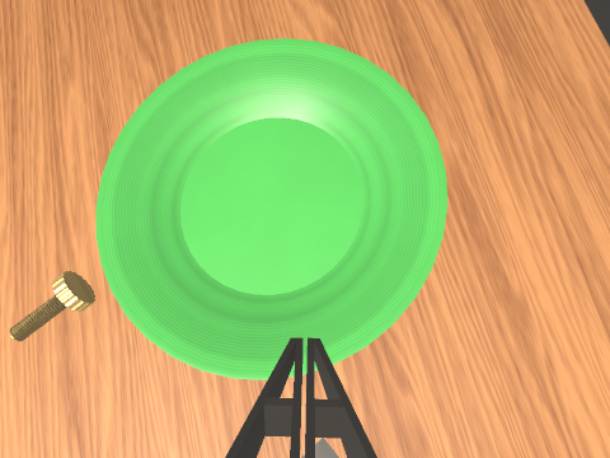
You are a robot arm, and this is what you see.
Q: Measure the point at (201,312) to the bolt at (66,297), straight line.
A: That's roughly 0.061 m.
Q: Measure the plate at (271,206) to the point at (257,108), straight line.
A: That's roughly 0.052 m.
Q: Measure the point at (84,314) to the point at (46,134), straight line.
A: That's roughly 0.105 m.
Q: Measure the point at (264,294) to the point at (519,154), straight line.
A: That's roughly 0.132 m.
Q: Quick one: depth of the point at (519,154)?
A: I'd estimate 0.188 m.
